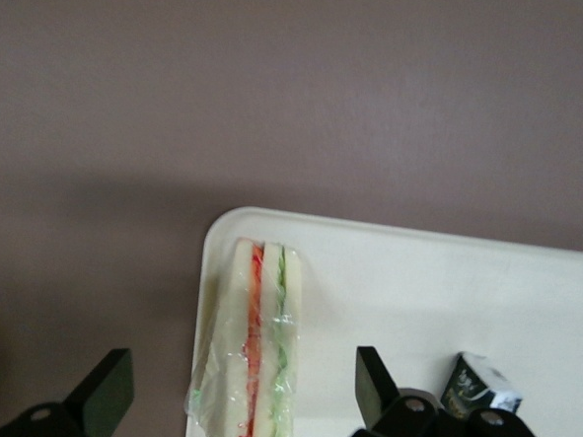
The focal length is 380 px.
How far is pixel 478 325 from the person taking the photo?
302 mm

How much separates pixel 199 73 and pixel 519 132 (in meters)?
0.238

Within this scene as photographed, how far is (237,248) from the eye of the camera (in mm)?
290

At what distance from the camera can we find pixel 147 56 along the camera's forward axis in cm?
27.4

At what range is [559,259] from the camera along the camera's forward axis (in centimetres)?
29.5

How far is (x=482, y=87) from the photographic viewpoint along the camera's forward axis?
278mm

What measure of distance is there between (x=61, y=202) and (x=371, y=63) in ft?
0.824

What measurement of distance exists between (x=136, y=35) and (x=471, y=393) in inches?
13.72

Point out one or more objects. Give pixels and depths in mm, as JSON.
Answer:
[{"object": "sandwich", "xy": [256, 352], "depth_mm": 257}, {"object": "beige tray", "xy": [419, 283], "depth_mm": 297}]

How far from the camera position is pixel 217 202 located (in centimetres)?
28.9

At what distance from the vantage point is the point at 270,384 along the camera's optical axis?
243 mm

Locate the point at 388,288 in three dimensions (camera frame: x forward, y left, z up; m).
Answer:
(0.297, -0.076, -0.055)

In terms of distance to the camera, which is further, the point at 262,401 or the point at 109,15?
the point at 109,15

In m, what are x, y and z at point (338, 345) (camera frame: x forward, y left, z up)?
(0.304, -0.038, -0.102)

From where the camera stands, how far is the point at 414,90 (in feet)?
0.913

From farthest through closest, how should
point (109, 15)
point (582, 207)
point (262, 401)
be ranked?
point (582, 207) > point (109, 15) > point (262, 401)

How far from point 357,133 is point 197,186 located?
0.410 feet

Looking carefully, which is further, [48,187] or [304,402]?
[304,402]
